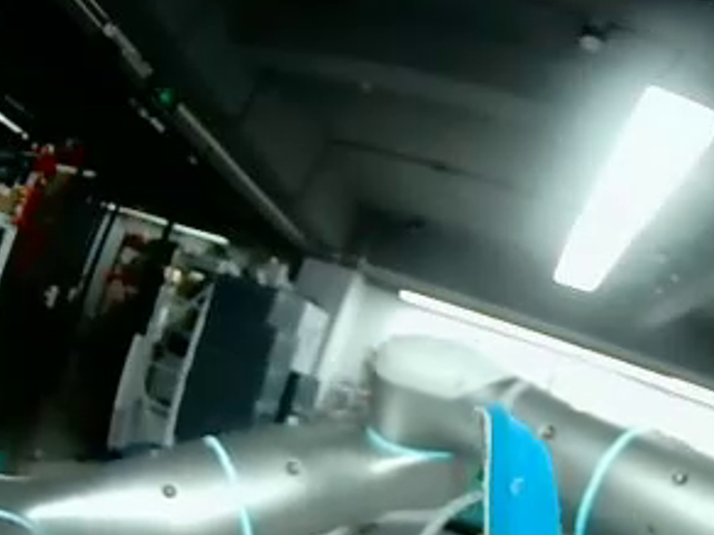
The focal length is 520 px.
The depth of the surface at 436,311 is 16.6 ft.
The depth of the surface at 368,213 is 17.4 ft.
The depth of the surface at 331,59 is 10.7 ft.
The depth of the surface at 602,384 is 14.4 ft.
The depth of the surface at 460,316 is 16.4 ft.
The depth of the surface at 111,291 is 14.6 ft.
The image puts the surface at 544,160 at a depth of 10.4 ft.
From the surface at 544,160 to the surface at 436,311 it is 7.4 ft.
